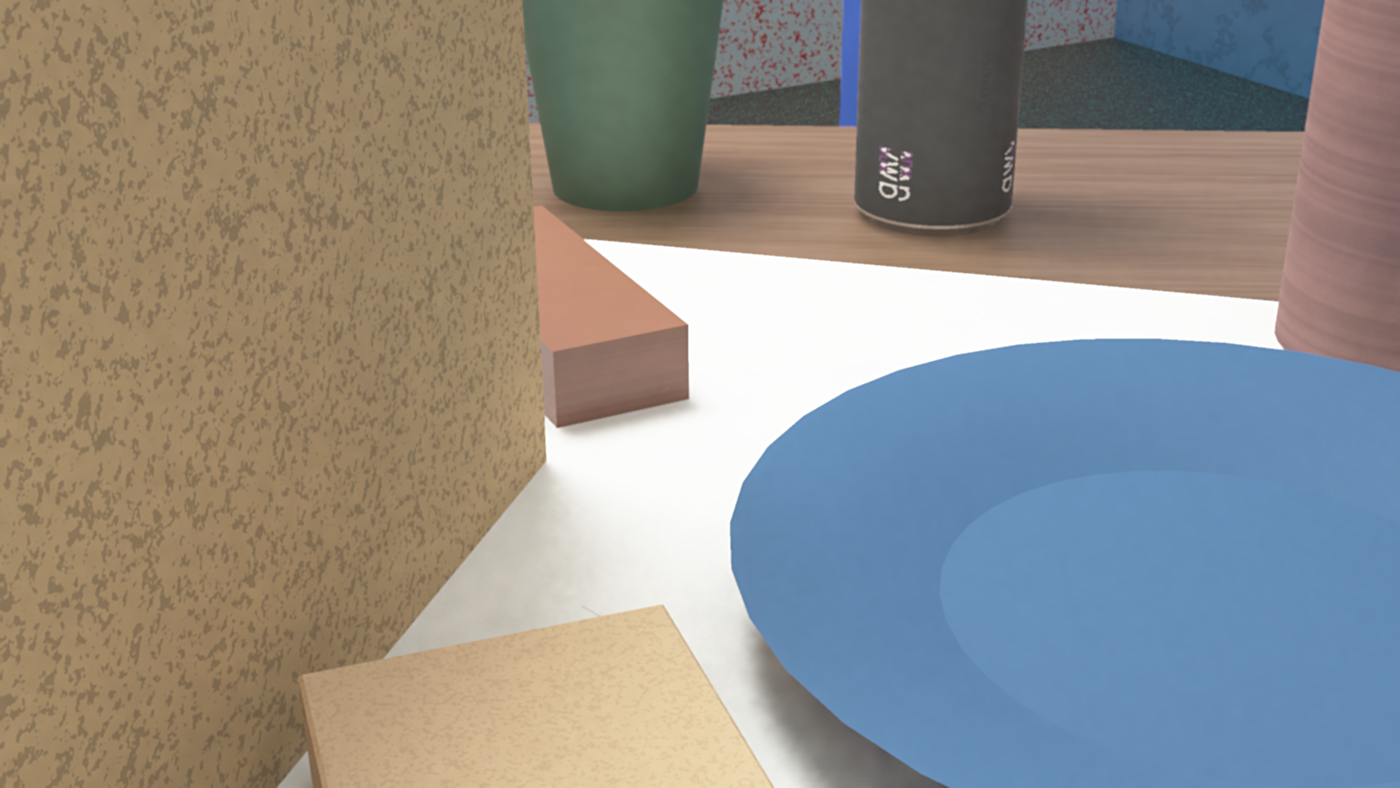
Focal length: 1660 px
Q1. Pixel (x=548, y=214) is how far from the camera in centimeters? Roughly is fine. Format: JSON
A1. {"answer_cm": 50}

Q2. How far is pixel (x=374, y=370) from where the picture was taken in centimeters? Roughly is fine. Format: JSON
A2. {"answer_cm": 31}

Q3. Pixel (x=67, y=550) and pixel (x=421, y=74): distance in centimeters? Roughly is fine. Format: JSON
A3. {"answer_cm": 12}

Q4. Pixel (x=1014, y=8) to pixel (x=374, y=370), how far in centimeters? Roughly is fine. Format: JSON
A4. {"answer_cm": 29}

